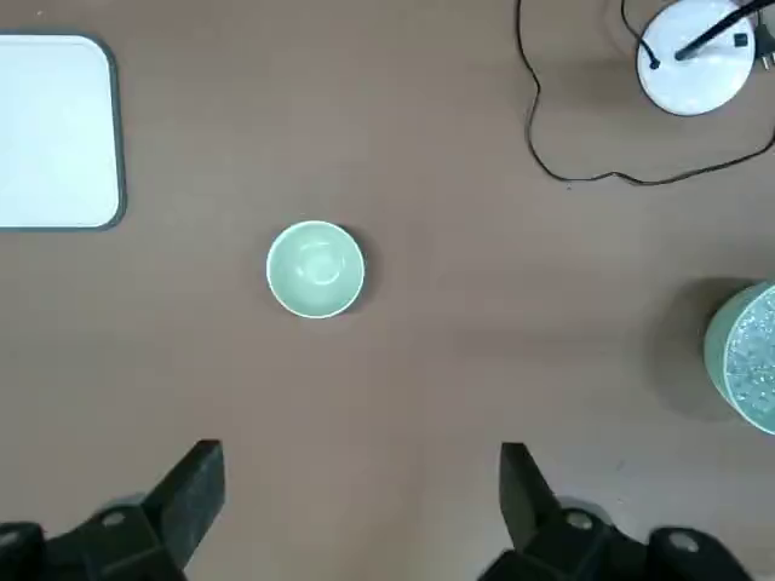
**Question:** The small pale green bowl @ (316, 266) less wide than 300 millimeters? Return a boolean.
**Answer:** True

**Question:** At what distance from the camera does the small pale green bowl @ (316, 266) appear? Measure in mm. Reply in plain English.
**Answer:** Roughly 622 millimeters.

